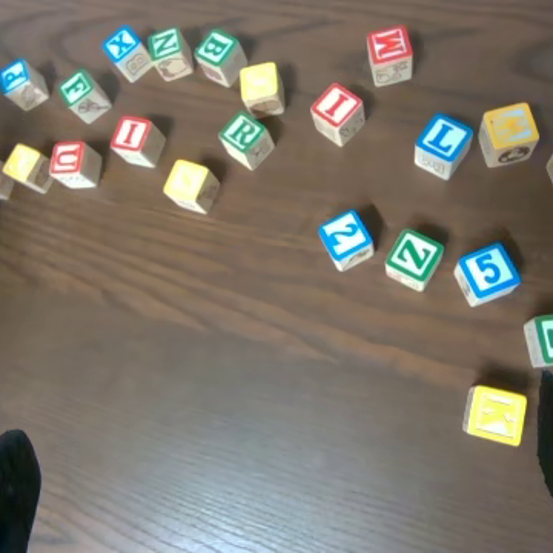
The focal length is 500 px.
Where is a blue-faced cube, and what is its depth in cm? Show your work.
Pixel: (343, 232)
Opposite edges: (335, 219), (359, 262)
Apparent size = √((359 − 335)² + (262 − 219)²) = 49 px
Real size ≈ 3.5 cm
Distance from the camera = focal length × real size ÷ apparent size = 500 × 3.5 ÷ 49 = 35.7 cm
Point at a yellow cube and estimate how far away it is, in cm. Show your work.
Pixel: (496, 406)
Opposite edges: (490, 439), (501, 391)
Apparent size = √((501 − 490)² + (439 − 391)²) = 49 px
Real size ≈ 3.0 cm
Distance from the camera = focal length × real size ÷ apparent size = 500 × 3.0 ÷ 49 = 30.6 cm
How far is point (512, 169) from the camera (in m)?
0.367
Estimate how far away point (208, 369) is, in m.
0.387
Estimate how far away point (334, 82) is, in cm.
42.1
